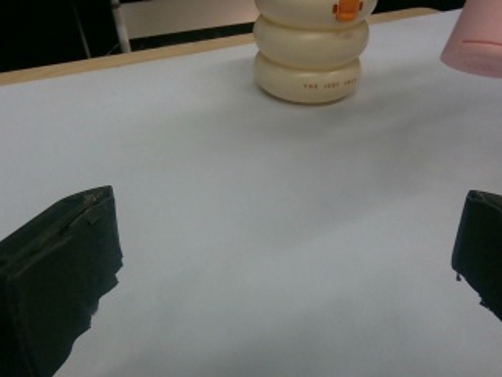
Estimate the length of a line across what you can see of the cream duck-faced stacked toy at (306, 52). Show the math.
Actual size ≈ 8.9 cm
Edge pixels: (258, 52), (361, 52)
Apparent size = 361 − 258 = 103 px
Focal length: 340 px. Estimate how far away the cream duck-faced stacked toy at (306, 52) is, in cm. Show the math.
Distance = focal length × actual size ÷ apparent size = 340 × 8.9 ÷ 103 = 29.4 cm
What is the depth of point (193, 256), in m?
0.185
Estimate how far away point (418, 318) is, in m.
0.159
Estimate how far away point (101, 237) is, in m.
0.079
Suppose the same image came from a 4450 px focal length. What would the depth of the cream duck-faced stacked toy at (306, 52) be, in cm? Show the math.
Distance = focal length × actual size ÷ apparent size = 4450 × 8.9 ÷ 103 = 384.5 cm
